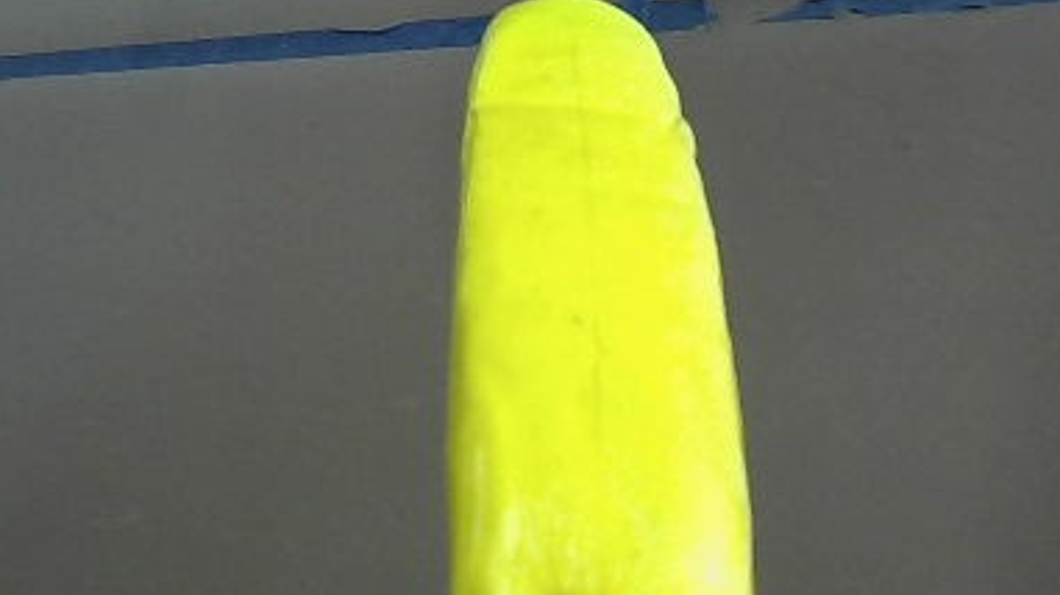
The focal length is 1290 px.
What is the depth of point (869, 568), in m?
0.336
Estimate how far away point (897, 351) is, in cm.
34.2
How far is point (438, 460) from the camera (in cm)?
40.3
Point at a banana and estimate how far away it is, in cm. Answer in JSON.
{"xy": [602, 524], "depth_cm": 11.3}
